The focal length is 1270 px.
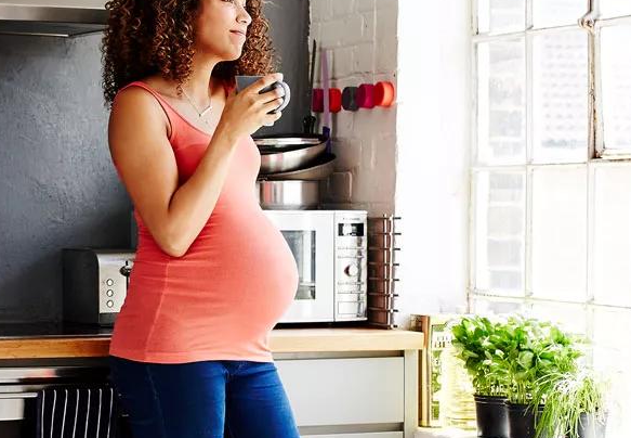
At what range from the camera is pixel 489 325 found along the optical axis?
10.3ft

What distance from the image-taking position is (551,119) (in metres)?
3.30

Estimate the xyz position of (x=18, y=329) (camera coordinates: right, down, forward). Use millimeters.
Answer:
(-785, 291, 3354)

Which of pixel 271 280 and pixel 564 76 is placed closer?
pixel 271 280

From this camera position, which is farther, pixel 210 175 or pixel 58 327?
pixel 58 327

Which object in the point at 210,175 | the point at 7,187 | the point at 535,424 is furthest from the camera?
the point at 7,187

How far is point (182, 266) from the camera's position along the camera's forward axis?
239 cm

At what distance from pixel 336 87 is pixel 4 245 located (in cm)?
107

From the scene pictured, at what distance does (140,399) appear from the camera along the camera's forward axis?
241 centimetres

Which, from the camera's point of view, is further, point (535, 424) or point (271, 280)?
point (535, 424)

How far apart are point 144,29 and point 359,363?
1.16 m

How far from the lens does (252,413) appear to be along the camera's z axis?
2.41 metres

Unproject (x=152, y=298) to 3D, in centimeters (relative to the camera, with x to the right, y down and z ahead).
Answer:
(-31, 15, 240)

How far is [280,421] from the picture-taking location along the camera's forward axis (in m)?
2.42

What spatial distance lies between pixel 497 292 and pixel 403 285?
0.26 metres

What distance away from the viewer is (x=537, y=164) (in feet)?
10.9

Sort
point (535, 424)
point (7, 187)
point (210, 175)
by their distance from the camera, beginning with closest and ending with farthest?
point (210, 175) → point (535, 424) → point (7, 187)

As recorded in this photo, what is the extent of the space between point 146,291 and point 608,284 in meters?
1.23

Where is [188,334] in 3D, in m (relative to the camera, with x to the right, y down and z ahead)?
(-0.23, 0.21, 2.36)

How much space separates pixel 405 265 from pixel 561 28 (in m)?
0.77

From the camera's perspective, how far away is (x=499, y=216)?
3.49 m

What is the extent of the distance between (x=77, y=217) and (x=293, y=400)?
35.2 inches

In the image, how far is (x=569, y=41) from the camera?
322cm
